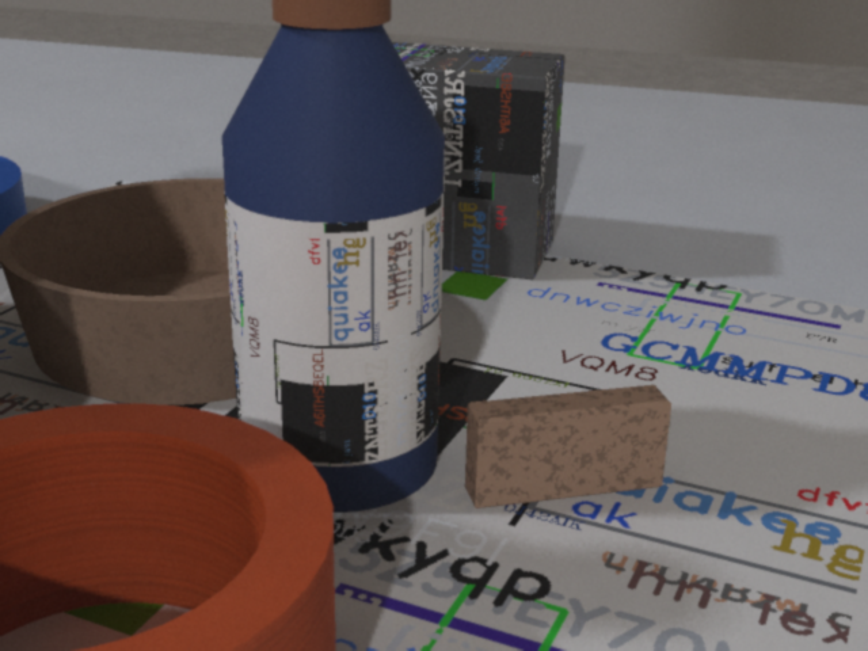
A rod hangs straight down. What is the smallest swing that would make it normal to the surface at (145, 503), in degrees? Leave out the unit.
90
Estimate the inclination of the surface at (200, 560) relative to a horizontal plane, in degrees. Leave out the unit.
90
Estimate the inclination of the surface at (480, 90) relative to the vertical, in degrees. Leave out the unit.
0
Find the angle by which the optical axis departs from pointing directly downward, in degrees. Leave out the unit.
66
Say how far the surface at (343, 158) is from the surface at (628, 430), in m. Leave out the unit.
0.11
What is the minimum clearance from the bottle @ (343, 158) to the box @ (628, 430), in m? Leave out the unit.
0.01
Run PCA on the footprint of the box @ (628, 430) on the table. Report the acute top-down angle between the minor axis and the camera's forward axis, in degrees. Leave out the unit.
13
